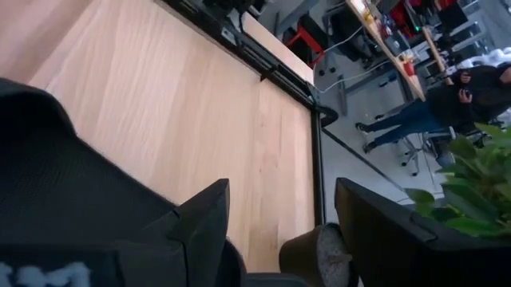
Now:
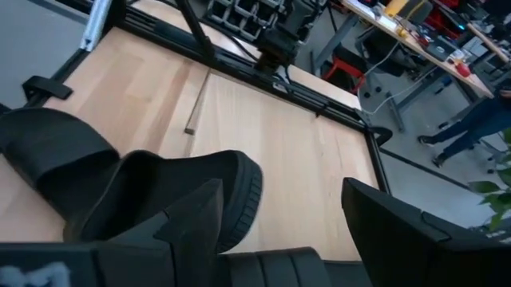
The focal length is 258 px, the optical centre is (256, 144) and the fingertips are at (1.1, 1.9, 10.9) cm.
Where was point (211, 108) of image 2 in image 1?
[106, 30]
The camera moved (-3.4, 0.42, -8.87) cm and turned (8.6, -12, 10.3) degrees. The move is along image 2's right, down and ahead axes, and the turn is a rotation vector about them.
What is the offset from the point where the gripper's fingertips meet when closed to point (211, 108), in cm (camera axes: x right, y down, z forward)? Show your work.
Same point in image 1: (106, 30)
Lens distortion: small
Corrected for the turn = (106, 30) rotated by (-8.6, 12, -10.3) degrees = (164, 102)
Parallax in x = 164 − 211 = -47 px
Pixels from centre = 164 − 256 = -92 px
Depth = (focal length × move right − pixels from centre × move ahead) ÷ parallax = (258 × (-3.4) − (-92) × (-8.87)) ÷ (-47) = (-877.2 − 816.04) ÷ (-47) = -1693.24 ÷ (-47) = 36.0 cm
Right of the camera = (x − centre x) × depth ÷ focal length = (211 − 256) × 36.0 ÷ 258 = -6.3 cm
Down from the camera = (y − centre y) × depth ÷ focal length = (108 − 144) × 36.0 ÷ 258 = -5.0 cm
Offset = (right, down, depth) − fingertips = (-6.3, -5.0, 36.0) − (1.1, 1.9, 10.9) = (-7.4, -6.9, 25.1) cm
Would the fingertips close on that exact spot? no
